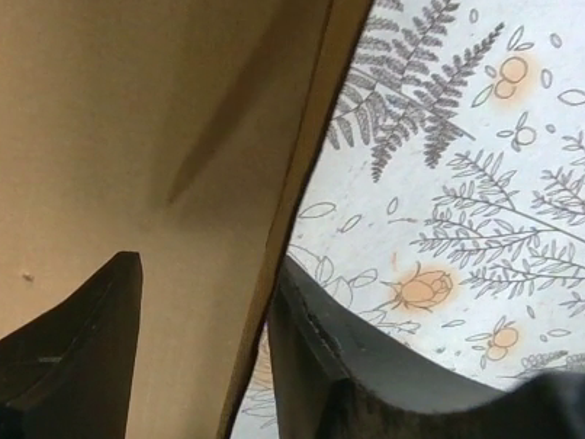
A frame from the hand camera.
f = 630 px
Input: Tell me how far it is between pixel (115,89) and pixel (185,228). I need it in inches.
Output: 2.0
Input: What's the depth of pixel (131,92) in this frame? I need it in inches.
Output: 7.0
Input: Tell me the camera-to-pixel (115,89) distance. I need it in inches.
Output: 6.9
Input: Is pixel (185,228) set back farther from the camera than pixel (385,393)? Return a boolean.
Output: True
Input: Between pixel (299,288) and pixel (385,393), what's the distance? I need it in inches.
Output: 1.9
